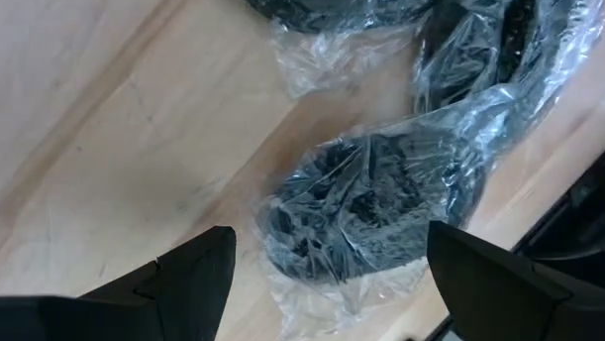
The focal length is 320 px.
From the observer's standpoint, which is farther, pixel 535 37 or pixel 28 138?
pixel 535 37

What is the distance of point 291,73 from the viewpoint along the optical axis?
105 millimetres

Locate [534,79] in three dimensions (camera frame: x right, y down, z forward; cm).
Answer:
(9.5, -3.7, 13.1)

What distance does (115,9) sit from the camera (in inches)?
3.14

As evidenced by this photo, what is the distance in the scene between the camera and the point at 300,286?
14.4 centimetres

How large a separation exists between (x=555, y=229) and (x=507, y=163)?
0.252 feet

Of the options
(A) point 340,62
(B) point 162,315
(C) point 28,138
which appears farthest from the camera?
(A) point 340,62

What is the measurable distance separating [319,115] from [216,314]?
0.073 m

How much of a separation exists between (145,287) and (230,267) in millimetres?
38

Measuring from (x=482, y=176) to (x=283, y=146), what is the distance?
0.299 ft

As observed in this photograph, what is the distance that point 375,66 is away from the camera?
0.377 feet

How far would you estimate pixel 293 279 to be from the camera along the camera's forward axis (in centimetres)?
13.8

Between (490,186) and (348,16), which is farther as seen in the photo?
(490,186)

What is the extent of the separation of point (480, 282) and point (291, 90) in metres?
0.078

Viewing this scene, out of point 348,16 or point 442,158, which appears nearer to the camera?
point 348,16

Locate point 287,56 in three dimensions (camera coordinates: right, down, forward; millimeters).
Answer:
(-5, -36, 102)

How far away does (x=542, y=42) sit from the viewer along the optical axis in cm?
12.4

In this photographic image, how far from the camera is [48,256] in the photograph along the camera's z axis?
0.323 feet

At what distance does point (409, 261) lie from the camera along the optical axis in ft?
0.460

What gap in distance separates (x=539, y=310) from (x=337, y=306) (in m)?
0.111

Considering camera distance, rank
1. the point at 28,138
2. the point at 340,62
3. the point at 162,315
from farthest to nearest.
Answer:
1. the point at 340,62
2. the point at 28,138
3. the point at 162,315

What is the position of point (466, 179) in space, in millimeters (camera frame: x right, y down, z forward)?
(69, 4, 134)

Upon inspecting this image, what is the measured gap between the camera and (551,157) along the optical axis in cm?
18.8
